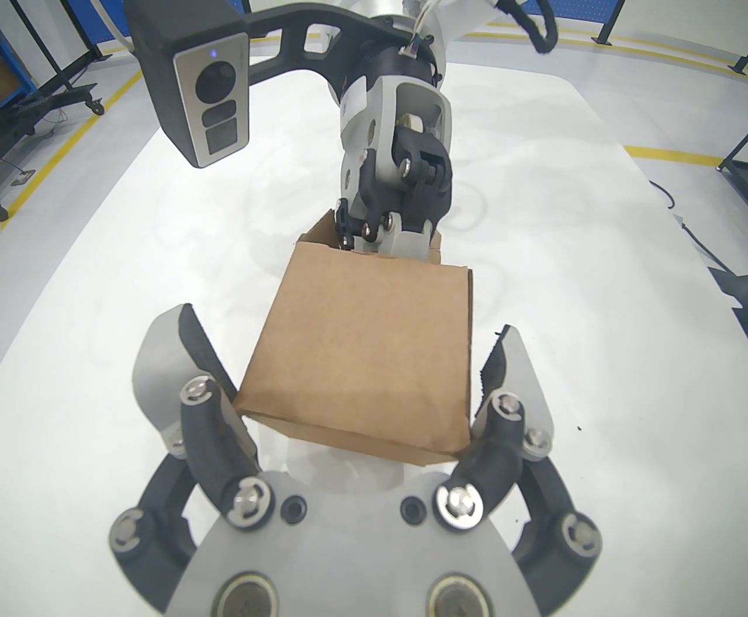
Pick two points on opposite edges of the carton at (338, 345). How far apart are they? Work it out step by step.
Actual size ≈ 7.9 cm
Opposite edges: (258, 341), (470, 352)
Apparent size = √((470 - 258)² + (352 - 341)²) = 212 px
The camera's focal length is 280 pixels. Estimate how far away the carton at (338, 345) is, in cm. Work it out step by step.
Depth = focal length · actual size / apparent size = 280 · 7.9 / 212 = 10.4 cm
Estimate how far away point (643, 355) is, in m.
0.19
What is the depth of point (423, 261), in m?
0.13
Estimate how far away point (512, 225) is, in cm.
25.5
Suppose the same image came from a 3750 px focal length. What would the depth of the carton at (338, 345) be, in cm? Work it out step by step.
Depth = focal length · actual size / apparent size = 3750 · 7.9 / 212 = 139.7 cm
